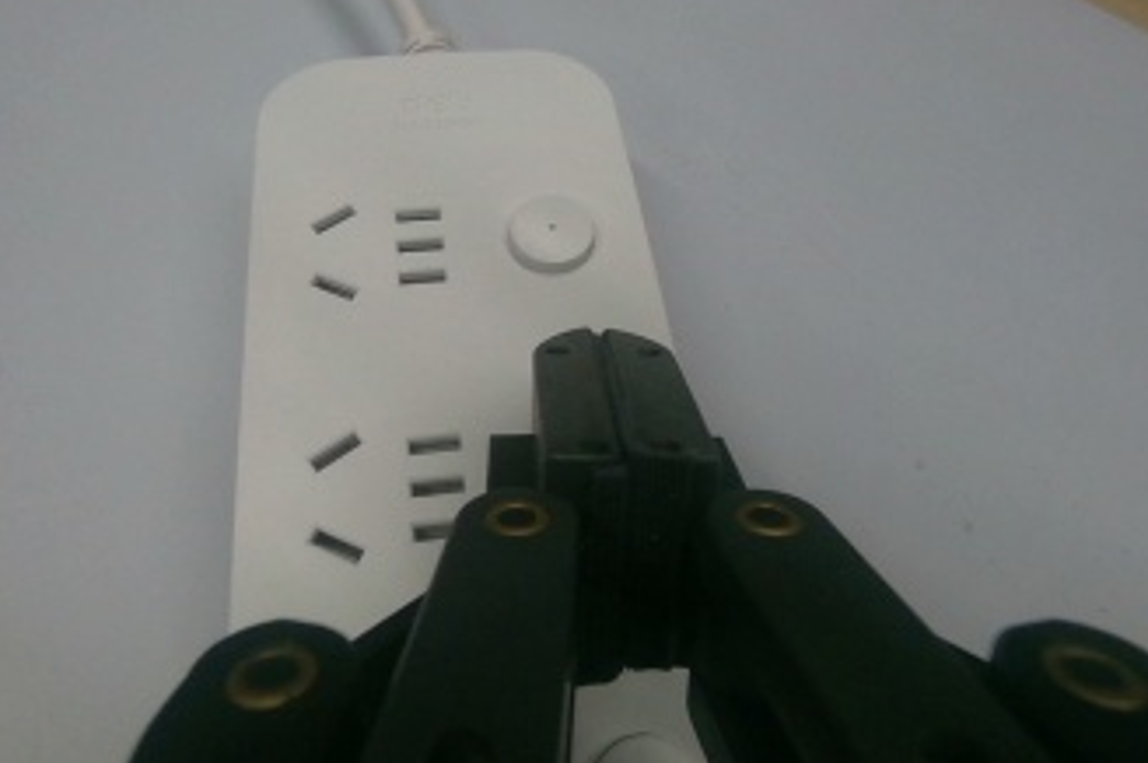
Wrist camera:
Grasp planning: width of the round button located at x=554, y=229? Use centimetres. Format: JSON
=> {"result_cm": 1.4}
